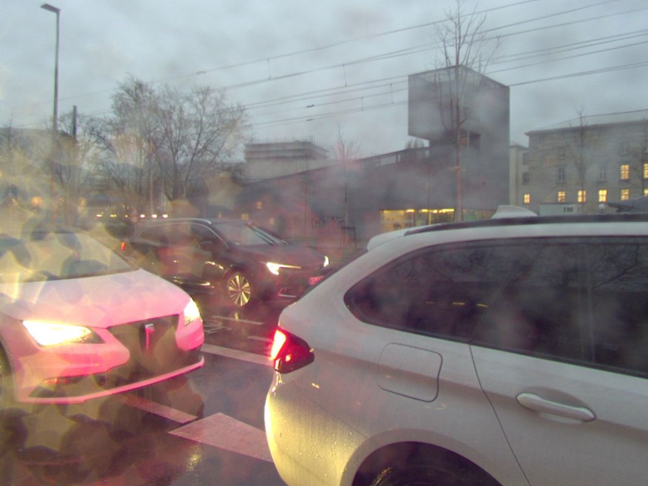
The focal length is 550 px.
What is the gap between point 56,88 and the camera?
18.9 meters

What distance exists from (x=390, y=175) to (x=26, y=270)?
4196cm

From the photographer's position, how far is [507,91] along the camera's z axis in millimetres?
49159

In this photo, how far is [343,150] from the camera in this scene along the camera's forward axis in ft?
85.0

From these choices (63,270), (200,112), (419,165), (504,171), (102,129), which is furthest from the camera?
(200,112)

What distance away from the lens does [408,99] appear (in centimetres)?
4514

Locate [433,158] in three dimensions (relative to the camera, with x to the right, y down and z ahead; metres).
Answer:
(8.65, -6.55, 43.84)

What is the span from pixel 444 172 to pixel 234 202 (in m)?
25.1

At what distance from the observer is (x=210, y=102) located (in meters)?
77.9

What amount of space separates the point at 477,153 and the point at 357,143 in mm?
22004

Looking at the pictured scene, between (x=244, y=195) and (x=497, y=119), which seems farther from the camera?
(x=244, y=195)

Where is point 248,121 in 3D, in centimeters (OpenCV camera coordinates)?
(-1082, -1680, 7745)

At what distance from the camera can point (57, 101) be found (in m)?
18.9

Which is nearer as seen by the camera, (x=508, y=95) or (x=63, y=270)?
(x=63, y=270)

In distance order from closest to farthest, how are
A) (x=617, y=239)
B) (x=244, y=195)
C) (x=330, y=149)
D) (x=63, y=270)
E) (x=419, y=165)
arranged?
(x=617, y=239)
(x=63, y=270)
(x=330, y=149)
(x=419, y=165)
(x=244, y=195)

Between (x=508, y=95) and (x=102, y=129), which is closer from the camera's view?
(x=508, y=95)

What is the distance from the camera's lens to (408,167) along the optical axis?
45361mm

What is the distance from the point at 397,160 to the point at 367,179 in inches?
131

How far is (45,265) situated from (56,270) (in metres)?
0.12

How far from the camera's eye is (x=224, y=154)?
78.4 m

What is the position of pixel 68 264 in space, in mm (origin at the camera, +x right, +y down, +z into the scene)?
(-2878, 235, 6125)

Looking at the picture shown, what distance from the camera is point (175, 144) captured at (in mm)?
69665

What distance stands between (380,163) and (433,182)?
5.29 meters
